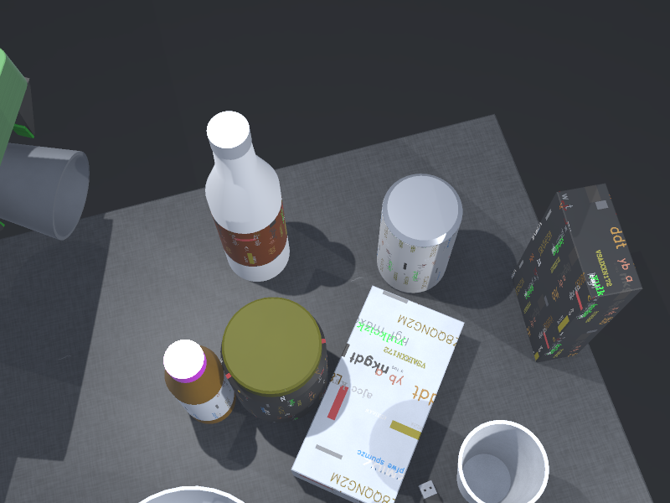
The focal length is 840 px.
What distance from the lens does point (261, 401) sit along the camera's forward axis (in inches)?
26.04

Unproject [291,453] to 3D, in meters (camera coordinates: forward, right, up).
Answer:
(0.733, -0.038, -0.176)

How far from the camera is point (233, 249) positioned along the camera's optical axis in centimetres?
72.7

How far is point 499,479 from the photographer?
2.363 feet

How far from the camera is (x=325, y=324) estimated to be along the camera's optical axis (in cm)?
77.7

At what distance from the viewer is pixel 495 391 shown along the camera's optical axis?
0.753 meters

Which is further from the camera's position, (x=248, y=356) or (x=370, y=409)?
(x=370, y=409)

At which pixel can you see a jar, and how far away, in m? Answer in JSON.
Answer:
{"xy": [275, 359], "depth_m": 0.654}

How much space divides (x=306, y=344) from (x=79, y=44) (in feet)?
4.404

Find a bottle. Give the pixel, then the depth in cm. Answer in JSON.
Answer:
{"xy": [245, 201], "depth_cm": 64.9}

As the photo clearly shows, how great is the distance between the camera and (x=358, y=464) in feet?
2.267

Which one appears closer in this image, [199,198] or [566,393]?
[566,393]

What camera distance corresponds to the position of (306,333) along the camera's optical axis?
0.662m

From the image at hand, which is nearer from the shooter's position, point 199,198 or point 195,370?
point 195,370

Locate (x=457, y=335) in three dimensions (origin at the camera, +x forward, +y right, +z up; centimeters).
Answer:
(73.1, 10.7, -7.3)

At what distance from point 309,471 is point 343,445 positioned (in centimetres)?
3.5

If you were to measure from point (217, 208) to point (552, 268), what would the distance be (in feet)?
0.884

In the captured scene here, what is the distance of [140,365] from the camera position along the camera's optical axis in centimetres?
76.4

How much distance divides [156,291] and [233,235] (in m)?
0.138
